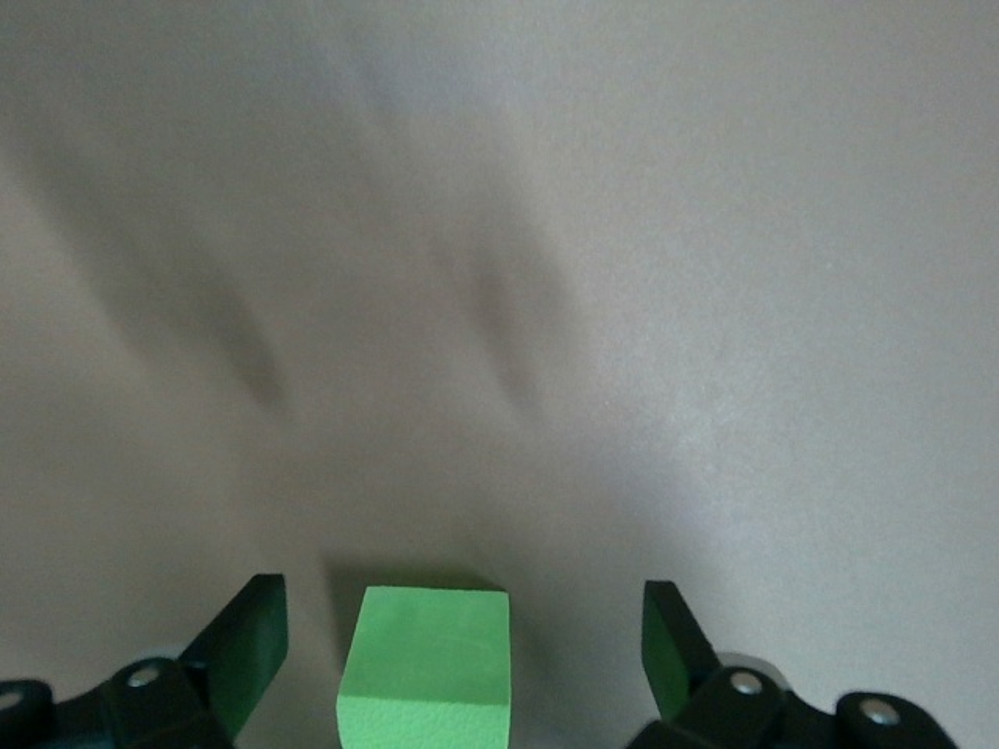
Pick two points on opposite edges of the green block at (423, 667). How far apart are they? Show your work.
Actual size ≈ 5.6 cm
Edges: (345, 667), (511, 667)
Apparent size = 511 - 345 = 166 px
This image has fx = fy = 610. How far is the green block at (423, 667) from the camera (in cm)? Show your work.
Distance from the camera = focal length · actual size / apparent size = 610 · 5.6 / 166 = 20.6 cm
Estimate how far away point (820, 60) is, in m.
0.188
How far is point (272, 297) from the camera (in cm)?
21.5
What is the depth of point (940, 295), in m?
0.211
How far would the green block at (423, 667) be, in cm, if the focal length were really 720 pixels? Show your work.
Distance from the camera = focal length · actual size / apparent size = 720 · 5.6 / 166 = 24.3 cm
